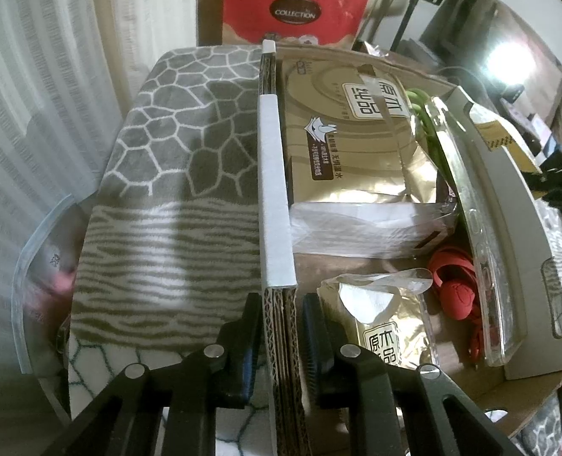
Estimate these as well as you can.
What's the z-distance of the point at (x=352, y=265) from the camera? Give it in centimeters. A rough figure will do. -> 14 cm.
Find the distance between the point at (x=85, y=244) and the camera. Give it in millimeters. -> 131 mm.
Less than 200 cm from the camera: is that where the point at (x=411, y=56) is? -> Yes.
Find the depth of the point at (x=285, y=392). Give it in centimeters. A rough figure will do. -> 7 cm.
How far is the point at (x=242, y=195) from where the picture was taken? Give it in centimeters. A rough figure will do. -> 16 cm.
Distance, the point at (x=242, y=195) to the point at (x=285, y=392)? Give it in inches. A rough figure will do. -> 5 in.
